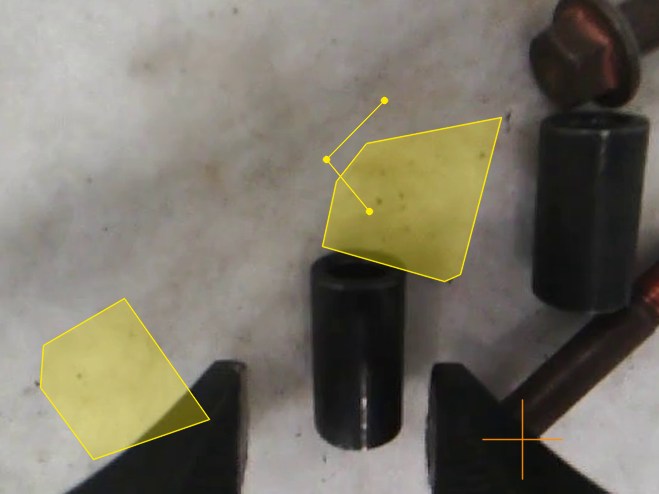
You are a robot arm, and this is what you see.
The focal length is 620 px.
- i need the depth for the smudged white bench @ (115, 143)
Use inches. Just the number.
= 4.2
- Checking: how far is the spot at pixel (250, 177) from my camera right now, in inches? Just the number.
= 4.4
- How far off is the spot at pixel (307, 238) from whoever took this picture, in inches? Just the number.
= 4.6
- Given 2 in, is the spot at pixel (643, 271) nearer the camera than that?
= no
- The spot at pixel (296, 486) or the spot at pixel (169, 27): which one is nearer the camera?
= spot at pixel (169, 27)
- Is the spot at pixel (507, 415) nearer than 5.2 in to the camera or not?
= yes
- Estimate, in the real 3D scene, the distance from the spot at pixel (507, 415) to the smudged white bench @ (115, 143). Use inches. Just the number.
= 3.1
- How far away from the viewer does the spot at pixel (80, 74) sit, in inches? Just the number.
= 4.0
